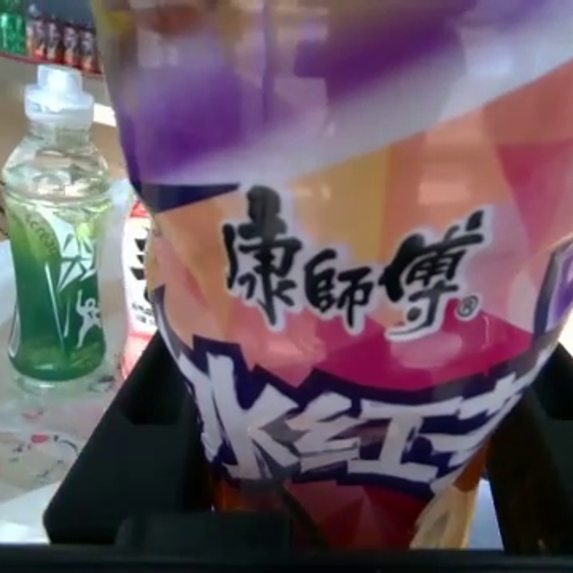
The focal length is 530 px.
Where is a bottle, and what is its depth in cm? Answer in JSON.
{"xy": [58, 196], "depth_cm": 32.0}
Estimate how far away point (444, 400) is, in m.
0.068
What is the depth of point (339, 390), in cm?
6.6
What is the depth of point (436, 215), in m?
0.054
